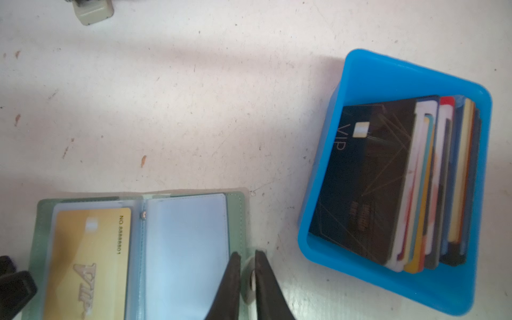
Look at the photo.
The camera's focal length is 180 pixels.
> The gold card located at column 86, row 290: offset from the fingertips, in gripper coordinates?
It's 108 millimeters left, 43 millimeters down and 11 millimeters forward.
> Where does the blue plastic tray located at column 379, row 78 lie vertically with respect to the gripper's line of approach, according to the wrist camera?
It's 79 millimeters up.
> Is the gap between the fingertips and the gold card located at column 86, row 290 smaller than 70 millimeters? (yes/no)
No.
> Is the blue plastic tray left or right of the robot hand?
Right.
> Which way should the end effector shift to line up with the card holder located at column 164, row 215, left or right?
Looks like left.
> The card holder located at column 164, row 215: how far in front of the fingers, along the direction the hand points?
I'd say 41 millimeters.
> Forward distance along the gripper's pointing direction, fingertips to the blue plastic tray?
Around 75 millimeters forward.
